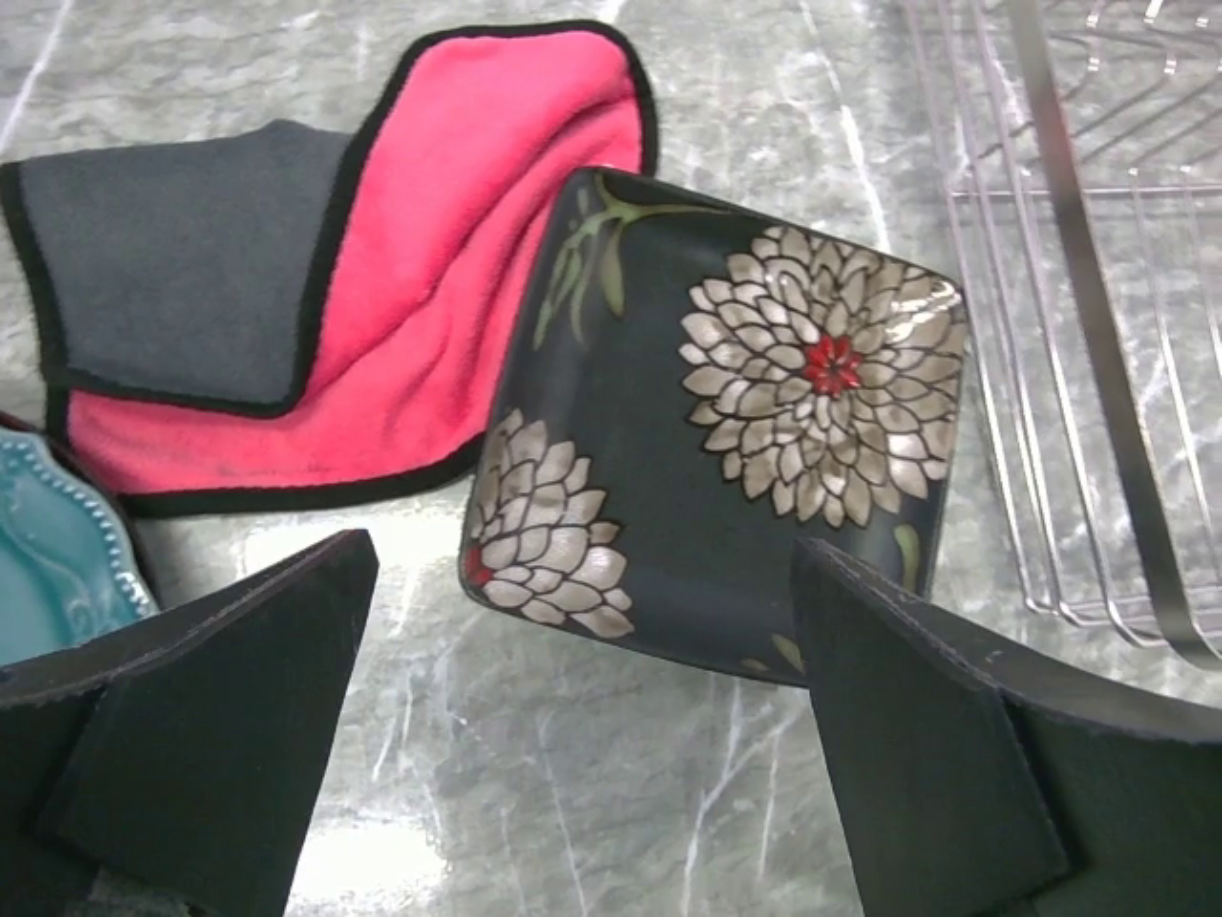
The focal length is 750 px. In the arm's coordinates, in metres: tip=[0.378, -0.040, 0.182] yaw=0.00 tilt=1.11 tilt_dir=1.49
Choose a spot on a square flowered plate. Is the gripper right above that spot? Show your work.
Square flowered plate: at (747, 421)
Spot straight below the gripper: (533, 589)
Gap right in the picture ≈ 0.092 m
Gap up in the picture ≈ 0.076 m
Picture right, in the arm's axes = (cos(yaw), sin(yaw)) = (cos(0.00), sin(0.00)) = (1.000, 0.000)
Picture up, in the arm's axes = (-sin(yaw), cos(yaw)) = (0.000, 1.000)
Move = gap right · picture right + gap up · picture up = 0.092 · (1.000, 0.000) + 0.076 · (0.000, 1.000) = (0.092, 0.076) m
Goal = tip + move = (0.378, -0.040) + (0.092, 0.076) = (0.470, 0.036) m
Length of the move = √(0.092² + 0.076²) = 0.119 m
Lined up (within 0.02 m)? 0.119 ≥ 0.02, so no
